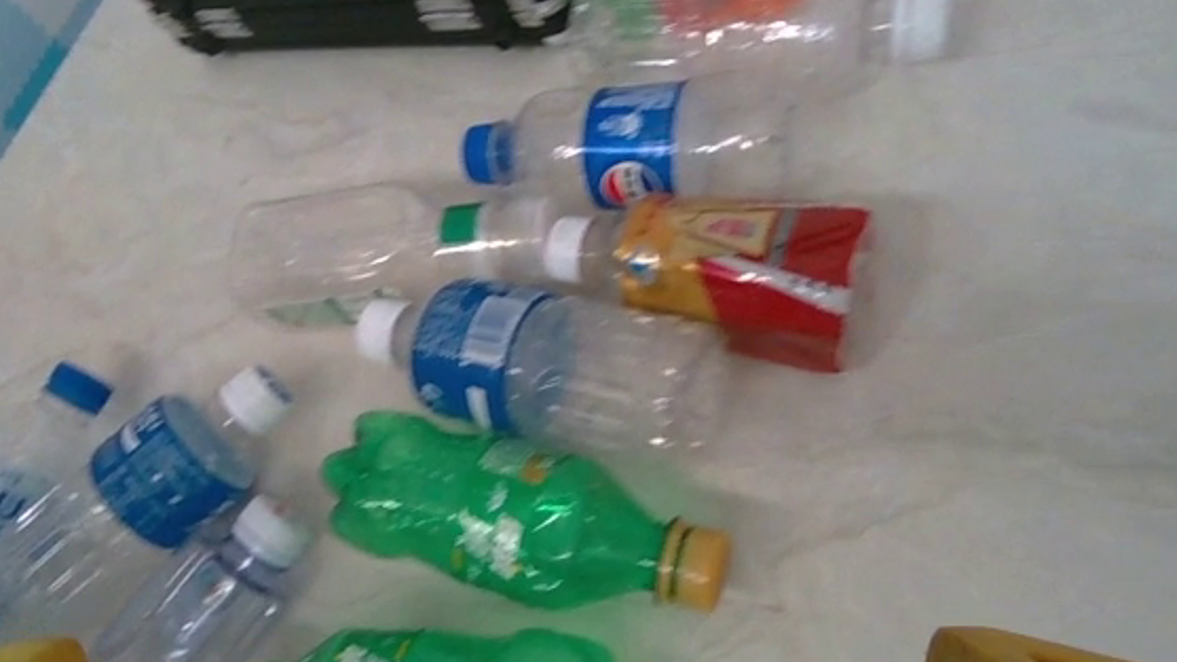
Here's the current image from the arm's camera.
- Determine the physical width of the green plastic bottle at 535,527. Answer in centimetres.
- Roughly 5.5 centimetres
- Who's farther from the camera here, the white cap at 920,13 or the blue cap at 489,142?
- The blue cap
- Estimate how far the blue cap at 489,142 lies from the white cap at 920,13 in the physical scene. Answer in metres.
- Roughly 0.192 metres
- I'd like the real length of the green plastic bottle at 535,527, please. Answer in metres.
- Roughly 0.161 metres
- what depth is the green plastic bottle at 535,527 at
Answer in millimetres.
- Roughly 298 millimetres
